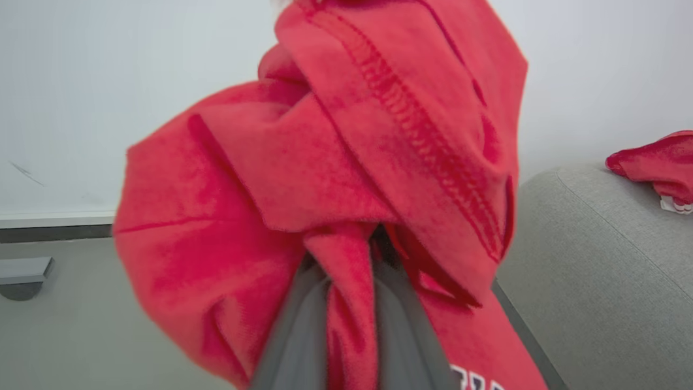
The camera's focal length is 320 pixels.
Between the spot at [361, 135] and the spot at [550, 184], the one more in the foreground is the spot at [361, 135].
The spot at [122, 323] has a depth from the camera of 55.7cm.
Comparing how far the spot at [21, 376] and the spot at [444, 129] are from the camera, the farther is the spot at [21, 376].
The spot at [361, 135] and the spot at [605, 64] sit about 91.2cm from each other.
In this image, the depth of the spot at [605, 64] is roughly 71.2cm.
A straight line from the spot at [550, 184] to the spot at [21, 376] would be 92.1cm long.
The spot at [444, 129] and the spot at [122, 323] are 69.2cm apart.
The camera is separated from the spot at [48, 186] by 58.9cm.
